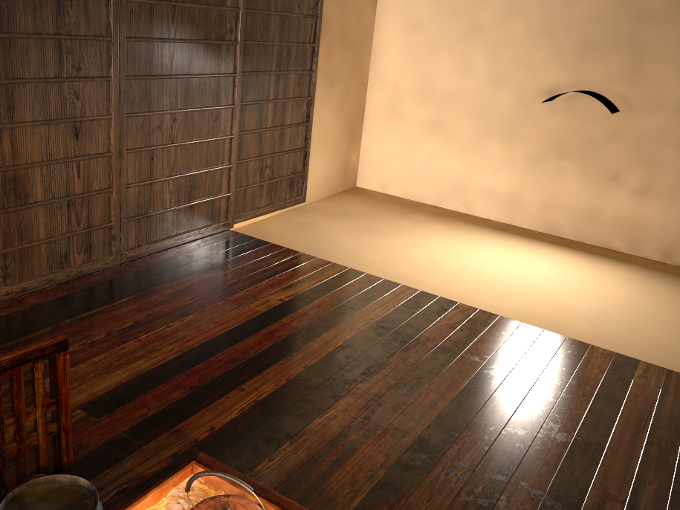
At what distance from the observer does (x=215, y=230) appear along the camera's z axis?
14.0 feet

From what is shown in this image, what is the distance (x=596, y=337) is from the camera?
138 inches

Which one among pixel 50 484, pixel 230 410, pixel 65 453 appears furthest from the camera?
pixel 230 410

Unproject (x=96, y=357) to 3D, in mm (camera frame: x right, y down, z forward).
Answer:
(-999, 423, 2707)

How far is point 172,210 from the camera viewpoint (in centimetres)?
390

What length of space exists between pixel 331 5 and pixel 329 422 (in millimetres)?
3450

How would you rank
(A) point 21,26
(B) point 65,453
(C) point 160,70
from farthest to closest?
(C) point 160,70 > (A) point 21,26 > (B) point 65,453

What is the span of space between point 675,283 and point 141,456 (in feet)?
12.0

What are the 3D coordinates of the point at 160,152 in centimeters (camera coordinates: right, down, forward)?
(-102, -58, 371)

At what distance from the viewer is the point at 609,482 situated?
2297 millimetres

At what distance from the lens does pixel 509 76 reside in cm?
500

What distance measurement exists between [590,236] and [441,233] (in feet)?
3.72

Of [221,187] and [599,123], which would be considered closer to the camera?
[221,187]

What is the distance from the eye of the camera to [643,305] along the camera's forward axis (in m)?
3.97

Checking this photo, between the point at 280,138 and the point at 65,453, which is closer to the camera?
the point at 65,453

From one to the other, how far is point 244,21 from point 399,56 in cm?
181

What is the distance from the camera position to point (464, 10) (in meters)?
5.06

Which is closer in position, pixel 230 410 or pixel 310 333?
pixel 230 410

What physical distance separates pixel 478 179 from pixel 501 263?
1.13m

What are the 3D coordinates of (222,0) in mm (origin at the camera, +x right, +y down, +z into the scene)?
(-685, -1485, 3809)

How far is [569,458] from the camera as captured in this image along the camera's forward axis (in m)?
2.40

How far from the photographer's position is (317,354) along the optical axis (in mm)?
2929

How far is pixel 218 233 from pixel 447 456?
8.06 feet
